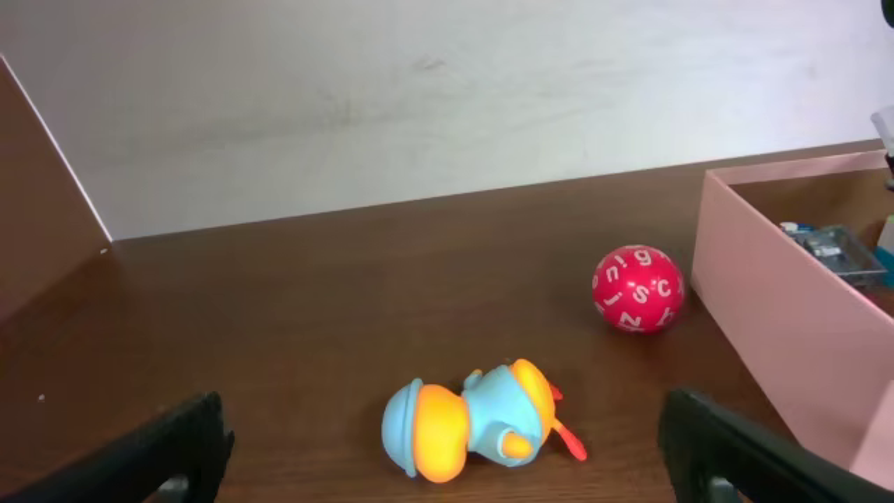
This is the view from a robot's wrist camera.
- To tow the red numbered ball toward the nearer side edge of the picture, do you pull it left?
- no
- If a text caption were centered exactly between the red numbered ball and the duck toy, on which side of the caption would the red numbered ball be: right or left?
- right
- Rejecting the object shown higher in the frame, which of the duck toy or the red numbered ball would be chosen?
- the duck toy
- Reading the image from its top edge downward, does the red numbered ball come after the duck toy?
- no
